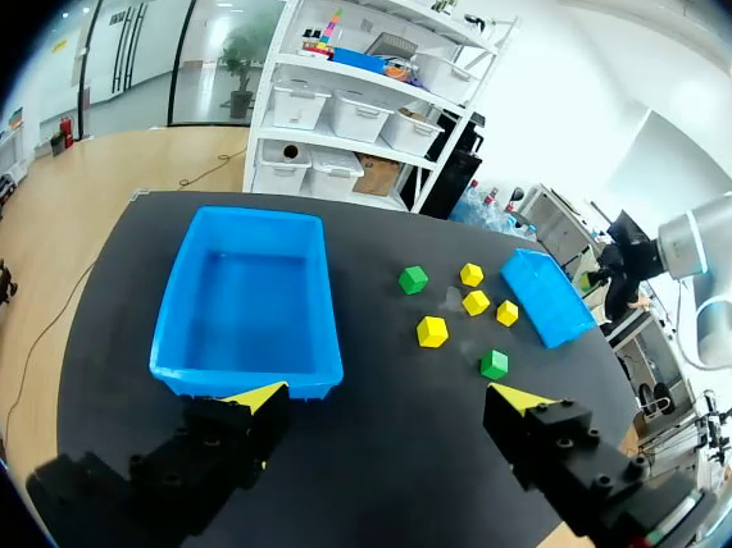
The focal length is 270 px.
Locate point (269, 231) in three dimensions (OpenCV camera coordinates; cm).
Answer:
(-13.0, -5.8, 34.5)

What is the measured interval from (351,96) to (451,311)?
54.63 inches

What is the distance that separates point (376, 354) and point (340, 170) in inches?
52.70

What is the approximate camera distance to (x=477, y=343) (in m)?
0.39

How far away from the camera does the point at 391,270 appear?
17.44 inches

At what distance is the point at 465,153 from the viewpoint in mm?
1630

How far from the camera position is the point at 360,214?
531mm

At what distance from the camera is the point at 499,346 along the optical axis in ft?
1.32

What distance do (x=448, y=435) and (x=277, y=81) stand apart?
1.70 meters

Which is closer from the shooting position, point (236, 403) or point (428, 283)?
point (236, 403)

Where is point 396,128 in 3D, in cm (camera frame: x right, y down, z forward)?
(16.0, -83.0, 137.2)

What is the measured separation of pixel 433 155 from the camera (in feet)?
5.25

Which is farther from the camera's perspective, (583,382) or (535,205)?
(535,205)

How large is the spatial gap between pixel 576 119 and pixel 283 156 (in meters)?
2.71

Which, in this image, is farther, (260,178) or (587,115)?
(587,115)

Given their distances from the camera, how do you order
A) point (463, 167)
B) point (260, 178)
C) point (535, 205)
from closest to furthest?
point (260, 178) → point (463, 167) → point (535, 205)

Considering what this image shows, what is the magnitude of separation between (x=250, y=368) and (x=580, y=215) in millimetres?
2888

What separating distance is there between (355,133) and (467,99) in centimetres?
93.1

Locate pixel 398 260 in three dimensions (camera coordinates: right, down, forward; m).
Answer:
(0.055, -0.024, 0.467)

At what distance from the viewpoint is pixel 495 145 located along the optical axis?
1936 millimetres

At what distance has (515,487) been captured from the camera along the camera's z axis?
8.93 inches

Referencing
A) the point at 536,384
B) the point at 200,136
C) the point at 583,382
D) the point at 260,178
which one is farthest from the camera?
the point at 200,136

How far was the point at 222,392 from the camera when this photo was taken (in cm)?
19.5
